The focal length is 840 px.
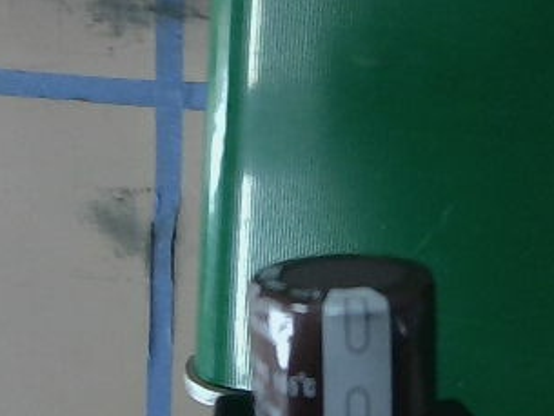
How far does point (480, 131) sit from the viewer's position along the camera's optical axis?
226mm

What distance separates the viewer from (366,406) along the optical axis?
12.5 cm

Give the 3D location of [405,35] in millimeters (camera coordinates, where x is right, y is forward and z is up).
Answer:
(34, 219, 46)

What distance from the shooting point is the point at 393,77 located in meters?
0.224

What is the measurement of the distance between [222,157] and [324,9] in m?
0.051

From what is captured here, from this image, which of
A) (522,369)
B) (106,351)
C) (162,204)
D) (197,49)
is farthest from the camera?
(106,351)

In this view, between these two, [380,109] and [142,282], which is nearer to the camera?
[380,109]

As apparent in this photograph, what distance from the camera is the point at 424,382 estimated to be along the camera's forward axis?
132mm

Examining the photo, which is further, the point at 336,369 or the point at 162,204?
the point at 162,204

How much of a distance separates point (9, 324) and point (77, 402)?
44mm

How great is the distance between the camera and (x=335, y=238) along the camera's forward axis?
9.55 inches

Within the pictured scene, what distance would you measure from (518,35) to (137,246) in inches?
6.96

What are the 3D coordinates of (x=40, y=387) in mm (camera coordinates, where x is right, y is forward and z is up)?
(-100, 365, -76)

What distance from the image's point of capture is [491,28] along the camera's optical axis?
0.215 m

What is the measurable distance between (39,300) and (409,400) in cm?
25.0

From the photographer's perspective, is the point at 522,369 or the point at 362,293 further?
the point at 522,369

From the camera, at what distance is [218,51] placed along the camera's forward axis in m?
0.231

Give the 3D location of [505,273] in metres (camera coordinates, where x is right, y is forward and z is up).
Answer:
(0.065, 0.239, -0.018)

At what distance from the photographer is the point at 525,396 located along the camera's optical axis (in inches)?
9.84

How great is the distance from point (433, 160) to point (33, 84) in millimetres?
162

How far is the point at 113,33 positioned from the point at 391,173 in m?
0.127

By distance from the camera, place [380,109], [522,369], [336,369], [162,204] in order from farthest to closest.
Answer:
[162,204], [522,369], [380,109], [336,369]

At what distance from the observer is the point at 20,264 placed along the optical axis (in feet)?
1.130
